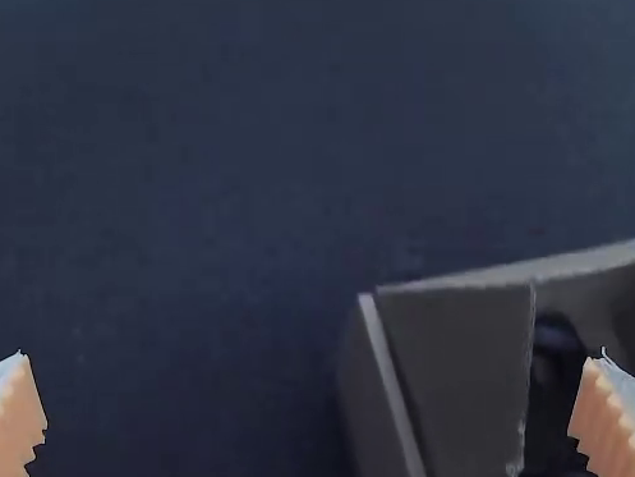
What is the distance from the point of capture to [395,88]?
465 millimetres

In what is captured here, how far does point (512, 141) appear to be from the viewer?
1.480 ft

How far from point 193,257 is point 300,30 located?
202mm

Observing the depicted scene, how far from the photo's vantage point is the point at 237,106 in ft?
1.45

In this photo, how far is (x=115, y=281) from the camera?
0.36 metres

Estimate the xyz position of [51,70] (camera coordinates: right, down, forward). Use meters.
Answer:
(-0.184, -0.118, 0.446)

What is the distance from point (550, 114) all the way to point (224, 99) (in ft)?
0.74

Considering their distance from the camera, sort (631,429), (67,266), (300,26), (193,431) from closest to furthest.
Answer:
(631,429), (193,431), (67,266), (300,26)

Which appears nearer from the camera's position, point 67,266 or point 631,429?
point 631,429

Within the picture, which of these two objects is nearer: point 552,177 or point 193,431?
point 193,431

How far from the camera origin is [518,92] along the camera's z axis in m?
0.48

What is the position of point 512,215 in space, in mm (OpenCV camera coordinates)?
(119, -14, 417)

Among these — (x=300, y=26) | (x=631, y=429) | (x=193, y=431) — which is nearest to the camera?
(x=631, y=429)

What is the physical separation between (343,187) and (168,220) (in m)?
0.10

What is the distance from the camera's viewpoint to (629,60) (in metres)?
0.53

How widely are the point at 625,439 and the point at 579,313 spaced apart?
283mm

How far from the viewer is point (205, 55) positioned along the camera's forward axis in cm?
46.5

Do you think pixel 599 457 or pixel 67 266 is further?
pixel 67 266

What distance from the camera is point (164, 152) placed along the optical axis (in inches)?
16.35

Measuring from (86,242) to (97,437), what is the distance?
114mm

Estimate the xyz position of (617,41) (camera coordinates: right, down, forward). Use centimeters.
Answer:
(26.0, -17.2, 53.7)

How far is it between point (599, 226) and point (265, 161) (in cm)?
21.5

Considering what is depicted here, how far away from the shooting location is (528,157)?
445mm
